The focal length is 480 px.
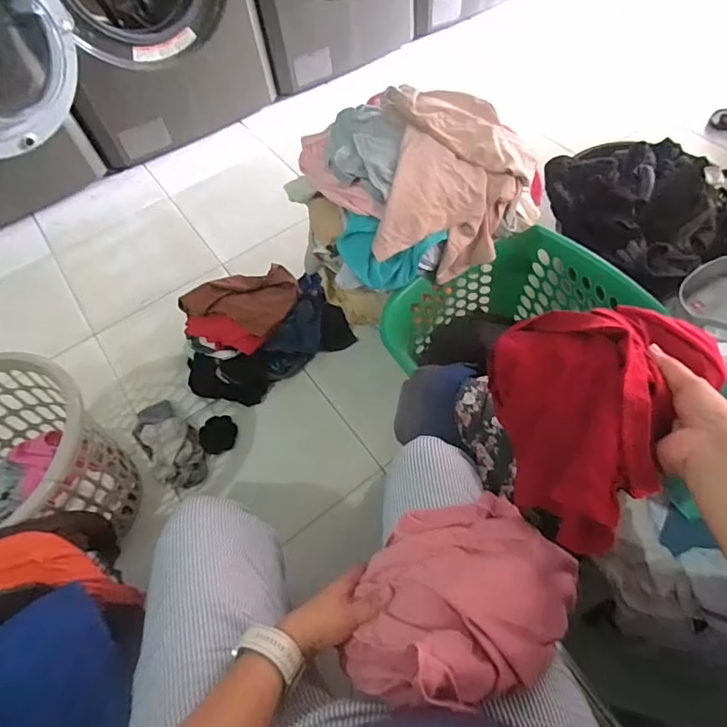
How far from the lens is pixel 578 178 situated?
114.3 centimetres

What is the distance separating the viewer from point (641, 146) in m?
1.00

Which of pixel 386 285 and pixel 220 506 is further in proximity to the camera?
pixel 386 285

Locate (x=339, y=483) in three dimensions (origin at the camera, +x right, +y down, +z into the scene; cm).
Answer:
(-5.4, 27.2, 113.3)

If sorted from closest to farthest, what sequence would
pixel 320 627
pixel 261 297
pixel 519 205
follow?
1. pixel 320 627
2. pixel 519 205
3. pixel 261 297

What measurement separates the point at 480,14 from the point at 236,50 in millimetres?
1163

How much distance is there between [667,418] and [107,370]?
1261 mm

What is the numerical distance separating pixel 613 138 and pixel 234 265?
1.30 meters

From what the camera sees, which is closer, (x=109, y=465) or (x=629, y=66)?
(x=109, y=465)

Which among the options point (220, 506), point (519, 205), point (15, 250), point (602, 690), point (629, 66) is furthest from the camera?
point (629, 66)

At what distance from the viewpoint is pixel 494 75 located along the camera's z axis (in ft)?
5.99

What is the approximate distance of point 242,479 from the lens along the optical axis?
1.14 m

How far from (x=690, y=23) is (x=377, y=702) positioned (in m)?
2.66

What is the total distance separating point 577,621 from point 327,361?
775 mm

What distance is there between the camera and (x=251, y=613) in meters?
0.55

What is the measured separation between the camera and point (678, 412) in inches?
16.23

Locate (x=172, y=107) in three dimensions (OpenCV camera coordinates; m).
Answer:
(-0.646, -0.871, 1.618)

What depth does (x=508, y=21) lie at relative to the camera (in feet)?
6.59

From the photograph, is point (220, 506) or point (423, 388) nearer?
point (220, 506)

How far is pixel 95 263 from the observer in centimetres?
152.3

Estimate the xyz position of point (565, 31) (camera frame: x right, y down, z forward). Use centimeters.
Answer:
(87.1, -143.1, 196.1)

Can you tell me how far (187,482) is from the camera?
3.683ft

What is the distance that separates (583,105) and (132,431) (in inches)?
72.08
